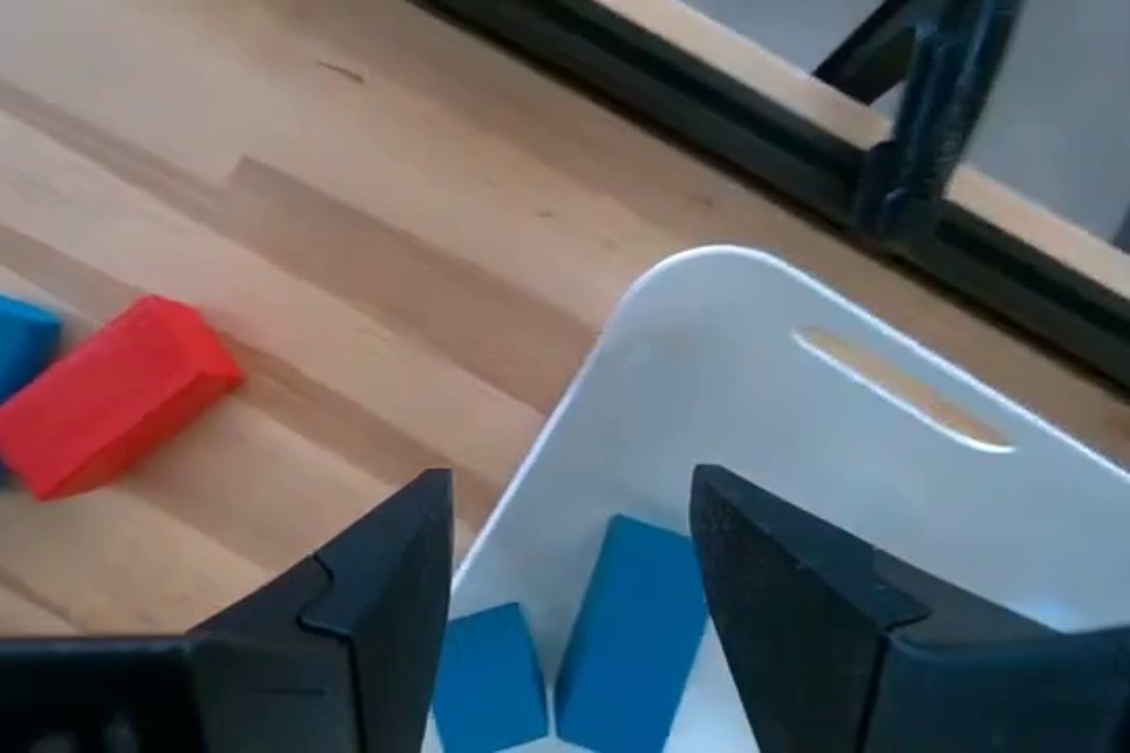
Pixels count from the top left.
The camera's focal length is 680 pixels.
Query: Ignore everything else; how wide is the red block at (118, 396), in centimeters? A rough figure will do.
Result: About 4cm
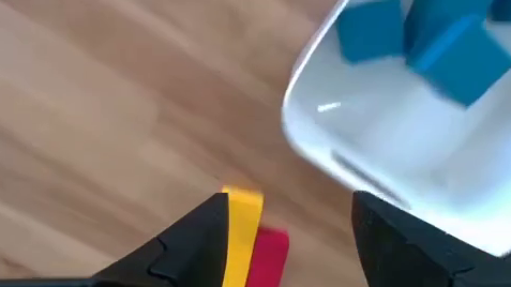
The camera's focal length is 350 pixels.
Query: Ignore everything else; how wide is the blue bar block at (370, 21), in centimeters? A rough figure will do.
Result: About 3cm
